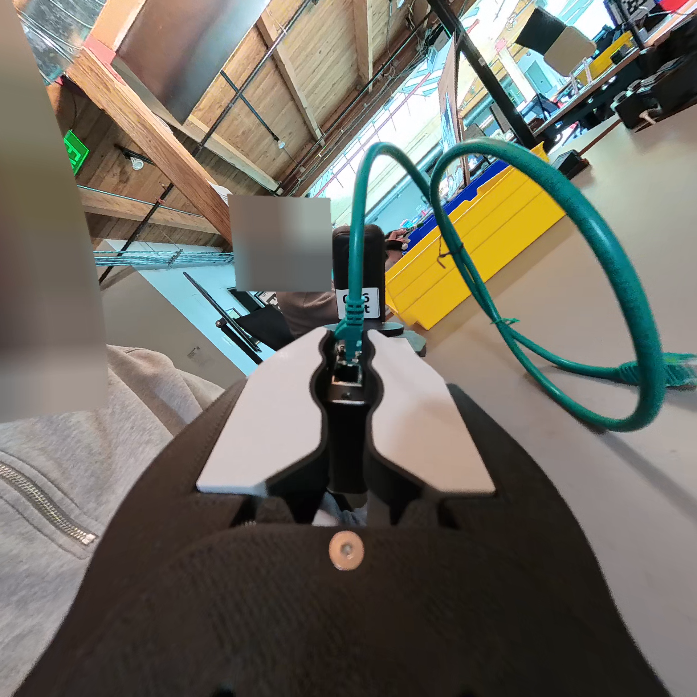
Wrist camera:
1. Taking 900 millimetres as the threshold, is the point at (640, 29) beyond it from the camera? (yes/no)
Yes.
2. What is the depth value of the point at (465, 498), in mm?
63
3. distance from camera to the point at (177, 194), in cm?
410.7
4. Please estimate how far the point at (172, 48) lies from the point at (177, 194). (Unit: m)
2.663
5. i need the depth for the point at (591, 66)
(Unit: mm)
2085
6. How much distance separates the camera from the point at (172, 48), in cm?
181.2
